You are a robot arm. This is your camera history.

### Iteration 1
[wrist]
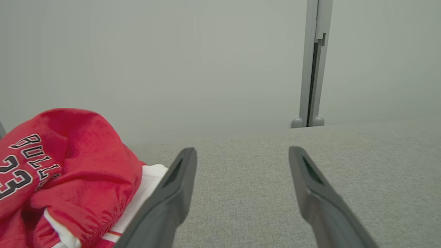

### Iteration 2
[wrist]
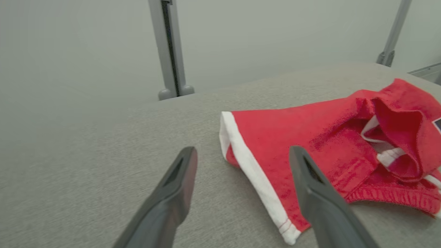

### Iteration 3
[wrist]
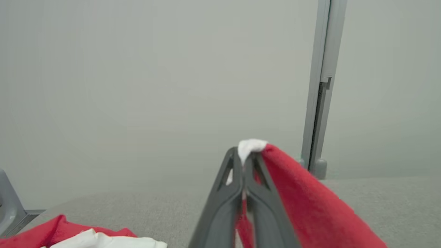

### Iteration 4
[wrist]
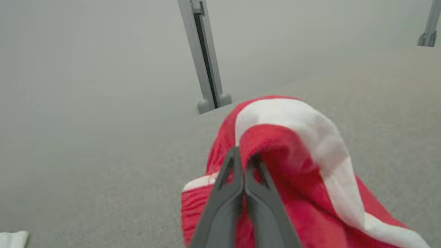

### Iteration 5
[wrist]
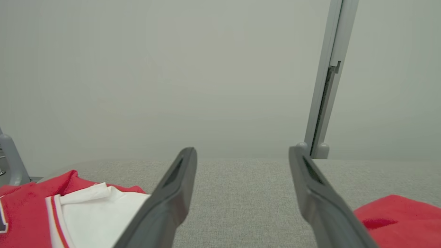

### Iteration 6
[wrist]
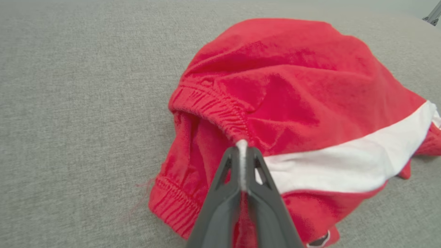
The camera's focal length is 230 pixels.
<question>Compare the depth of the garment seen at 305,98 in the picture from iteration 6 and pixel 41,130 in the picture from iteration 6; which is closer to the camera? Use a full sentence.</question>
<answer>In the depth comparison of the garment seen at 305,98 in the picture from iteration 6 and pixel 41,130 in the picture from iteration 6, the closer one is the garment seen at 305,98 in the picture from iteration 6.</answer>
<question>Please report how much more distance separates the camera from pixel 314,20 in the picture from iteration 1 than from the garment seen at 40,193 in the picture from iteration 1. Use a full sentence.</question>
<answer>The depth offset of pixel 314,20 in the picture from iteration 1 relative to the garment seen at 40,193 in the picture from iteration 1 is 42.5 centimetres.</answer>
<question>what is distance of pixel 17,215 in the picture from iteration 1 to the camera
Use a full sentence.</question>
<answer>The camera is separated from pixel 17,215 in the picture from iteration 1 by 20.8 centimetres.</answer>
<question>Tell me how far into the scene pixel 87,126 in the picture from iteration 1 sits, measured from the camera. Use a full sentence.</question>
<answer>The z-distance from the camera to pixel 87,126 in the picture from iteration 1 is 29.9 centimetres.</answer>
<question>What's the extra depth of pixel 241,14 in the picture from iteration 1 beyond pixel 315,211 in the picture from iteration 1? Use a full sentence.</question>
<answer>Pixel 241,14 in the picture from iteration 1 sits deeper in the scene than pixel 315,211 in the picture from iteration 1, by 57.7 centimetres.</answer>
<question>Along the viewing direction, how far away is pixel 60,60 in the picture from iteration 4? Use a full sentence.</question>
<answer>The range from the camera to pixel 60,60 in the picture from iteration 4 is 57.9 centimetres.</answer>
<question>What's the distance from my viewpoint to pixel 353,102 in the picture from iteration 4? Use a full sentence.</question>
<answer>The range from the camera to pixel 353,102 in the picture from iteration 4 is 33.6 centimetres.</answer>
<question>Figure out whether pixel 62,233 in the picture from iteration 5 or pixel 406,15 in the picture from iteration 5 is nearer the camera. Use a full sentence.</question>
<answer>Between pixel 62,233 in the picture from iteration 5 and pixel 406,15 in the picture from iteration 5, the nearer to the camera turns out to be pixel 62,233 in the picture from iteration 5.</answer>
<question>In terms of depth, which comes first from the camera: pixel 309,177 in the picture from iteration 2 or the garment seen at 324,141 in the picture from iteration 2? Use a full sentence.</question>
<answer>Looking at pixel 309,177 in the picture from iteration 2 and the garment seen at 324,141 in the picture from iteration 2, what sits nearer the lens is pixel 309,177 in the picture from iteration 2.</answer>
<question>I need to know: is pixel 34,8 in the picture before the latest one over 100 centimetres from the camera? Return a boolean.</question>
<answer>false</answer>
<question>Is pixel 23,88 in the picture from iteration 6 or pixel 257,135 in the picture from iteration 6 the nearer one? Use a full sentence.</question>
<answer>Comparing how far pixel 23,88 in the picture from iteration 6 and pixel 257,135 in the picture from iteration 6 are from the camera, the nearer is pixel 257,135 in the picture from iteration 6.</answer>
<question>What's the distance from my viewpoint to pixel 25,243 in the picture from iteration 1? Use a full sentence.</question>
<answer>The camera sees pixel 25,243 in the picture from iteration 1 at a depth of 20.6 centimetres.</answer>
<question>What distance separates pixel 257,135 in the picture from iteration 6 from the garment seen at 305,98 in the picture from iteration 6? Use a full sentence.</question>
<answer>Pixel 257,135 in the picture from iteration 6 and the garment seen at 305,98 in the picture from iteration 6 are 3.2 centimetres apart.</answer>
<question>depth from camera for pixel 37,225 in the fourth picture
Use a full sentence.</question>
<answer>The distance from the camera to pixel 37,225 in the fourth picture is 26.9 centimetres.</answer>
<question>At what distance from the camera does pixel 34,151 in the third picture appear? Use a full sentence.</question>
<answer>By my estimate, pixel 34,151 in the third picture is 76.6 centimetres from the camera.</answer>
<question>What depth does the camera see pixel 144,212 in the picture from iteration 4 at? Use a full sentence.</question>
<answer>The photo places pixel 144,212 in the picture from iteration 4 at a depth of 24.5 centimetres.</answer>
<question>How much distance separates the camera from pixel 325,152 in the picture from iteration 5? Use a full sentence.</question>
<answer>From the lens, pixel 325,152 in the picture from iteration 5 is about 74.9 centimetres away.</answer>
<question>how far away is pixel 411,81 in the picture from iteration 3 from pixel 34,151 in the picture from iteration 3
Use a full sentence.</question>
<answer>The distance of pixel 34,151 in the picture from iteration 3 from pixel 411,81 in the picture from iteration 3 is about 115.9 centimetres.</answer>
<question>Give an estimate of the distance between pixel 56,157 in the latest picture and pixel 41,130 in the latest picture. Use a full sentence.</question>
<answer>Pixel 56,157 in the latest picture and pixel 41,130 in the latest picture are 2.6 centimetres apart.</answer>
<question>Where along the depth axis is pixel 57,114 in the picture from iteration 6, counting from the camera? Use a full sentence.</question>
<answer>Pixel 57,114 in the picture from iteration 6 sits 17.0 centimetres from the camera.</answer>
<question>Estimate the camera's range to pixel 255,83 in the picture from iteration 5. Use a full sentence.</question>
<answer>Looking through the camera, pixel 255,83 in the picture from iteration 5 is about 68.0 centimetres away.</answer>
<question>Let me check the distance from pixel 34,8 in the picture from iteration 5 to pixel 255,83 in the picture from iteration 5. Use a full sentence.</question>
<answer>The 3D distance between pixel 34,8 in the picture from iteration 5 and pixel 255,83 in the picture from iteration 5 comes to 60.3 centimetres.</answer>
